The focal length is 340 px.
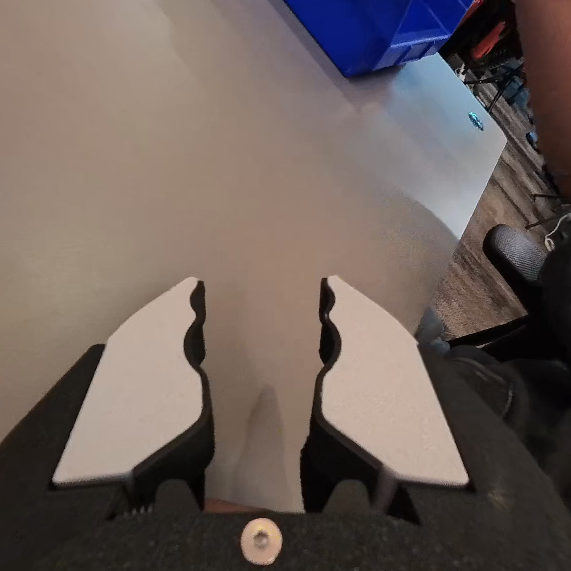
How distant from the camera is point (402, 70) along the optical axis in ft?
1.582

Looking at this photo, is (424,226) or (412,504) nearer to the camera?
(412,504)

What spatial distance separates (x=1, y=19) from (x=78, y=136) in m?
0.081

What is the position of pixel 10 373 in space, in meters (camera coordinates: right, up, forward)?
(-0.109, -0.035, 0.126)

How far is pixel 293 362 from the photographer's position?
0.651 feet

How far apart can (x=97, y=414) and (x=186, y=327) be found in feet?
0.109

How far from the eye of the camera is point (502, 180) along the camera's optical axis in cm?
264.3

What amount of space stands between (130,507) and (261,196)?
210 mm

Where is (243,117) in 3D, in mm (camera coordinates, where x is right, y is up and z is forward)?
(-33, 128, 268)

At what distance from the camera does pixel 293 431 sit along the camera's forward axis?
0.588 ft

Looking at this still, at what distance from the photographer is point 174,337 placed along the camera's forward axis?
91 mm

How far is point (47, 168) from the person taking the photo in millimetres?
169

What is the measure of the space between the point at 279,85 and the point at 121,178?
0.190 metres

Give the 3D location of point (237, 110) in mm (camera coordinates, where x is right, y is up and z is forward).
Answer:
(-38, 134, 268)

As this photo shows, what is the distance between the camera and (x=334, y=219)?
0.275 metres

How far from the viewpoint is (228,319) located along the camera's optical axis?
18.8cm

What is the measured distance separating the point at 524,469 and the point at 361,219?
0.249 meters

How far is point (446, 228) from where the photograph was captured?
1.200ft

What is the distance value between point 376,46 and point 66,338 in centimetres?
37.4

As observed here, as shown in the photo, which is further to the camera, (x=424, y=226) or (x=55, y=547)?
(x=424, y=226)
